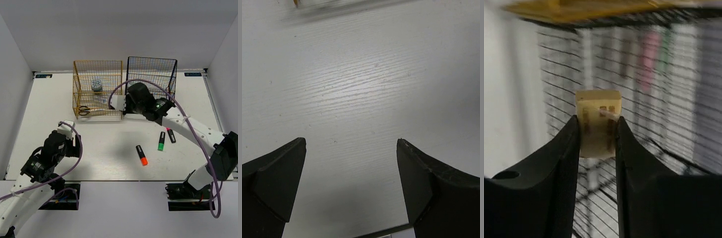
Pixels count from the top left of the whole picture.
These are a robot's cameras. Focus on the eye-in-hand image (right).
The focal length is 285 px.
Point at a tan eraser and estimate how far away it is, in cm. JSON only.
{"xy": [599, 105], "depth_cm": 13.2}
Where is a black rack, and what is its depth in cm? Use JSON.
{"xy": [704, 92], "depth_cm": 61.5}
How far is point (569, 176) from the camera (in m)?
0.11
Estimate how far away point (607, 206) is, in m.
0.49
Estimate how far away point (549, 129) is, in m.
0.12
